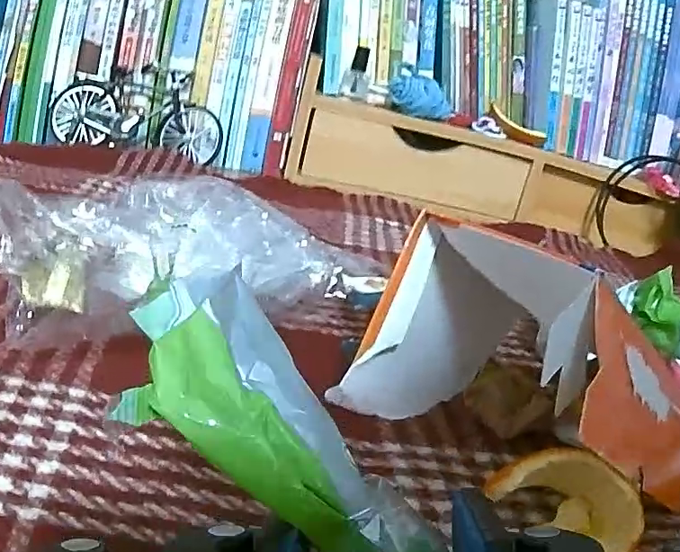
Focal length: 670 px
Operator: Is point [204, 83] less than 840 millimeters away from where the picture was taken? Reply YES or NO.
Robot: YES
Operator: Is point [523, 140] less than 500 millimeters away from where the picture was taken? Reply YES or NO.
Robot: NO
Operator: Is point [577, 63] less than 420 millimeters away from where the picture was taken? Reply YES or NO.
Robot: NO
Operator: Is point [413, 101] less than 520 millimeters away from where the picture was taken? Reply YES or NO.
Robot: NO
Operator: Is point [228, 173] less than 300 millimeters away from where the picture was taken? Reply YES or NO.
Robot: NO
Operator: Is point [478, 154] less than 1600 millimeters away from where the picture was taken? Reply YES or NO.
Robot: YES
